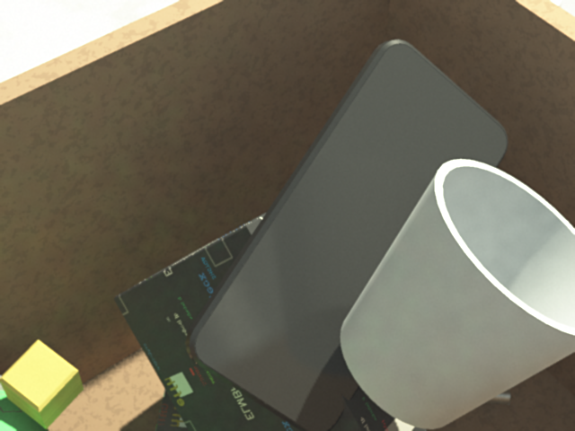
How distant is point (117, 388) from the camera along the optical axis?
55.2 cm

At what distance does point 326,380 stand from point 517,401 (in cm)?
19.3

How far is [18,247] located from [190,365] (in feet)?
0.320

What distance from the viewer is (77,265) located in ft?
1.589

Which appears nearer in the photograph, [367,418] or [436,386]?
[436,386]

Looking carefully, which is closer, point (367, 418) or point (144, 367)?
point (367, 418)

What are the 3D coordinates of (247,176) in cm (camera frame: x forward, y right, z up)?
(52.7, -2.2, 2.1)

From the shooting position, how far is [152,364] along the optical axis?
17.73 inches

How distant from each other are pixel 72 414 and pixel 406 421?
0.251 m

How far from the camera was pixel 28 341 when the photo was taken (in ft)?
1.636

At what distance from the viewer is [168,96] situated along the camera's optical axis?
0.448 metres

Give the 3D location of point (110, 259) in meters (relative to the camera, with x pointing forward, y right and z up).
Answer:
(0.498, -0.091, -0.022)

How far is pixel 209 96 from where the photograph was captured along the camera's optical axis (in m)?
0.466

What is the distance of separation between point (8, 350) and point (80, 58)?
0.169 metres

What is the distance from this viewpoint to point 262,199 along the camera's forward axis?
0.551 metres

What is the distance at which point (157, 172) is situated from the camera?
47.8 centimetres

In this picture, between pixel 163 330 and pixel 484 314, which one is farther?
pixel 163 330

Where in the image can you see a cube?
(41, 384)
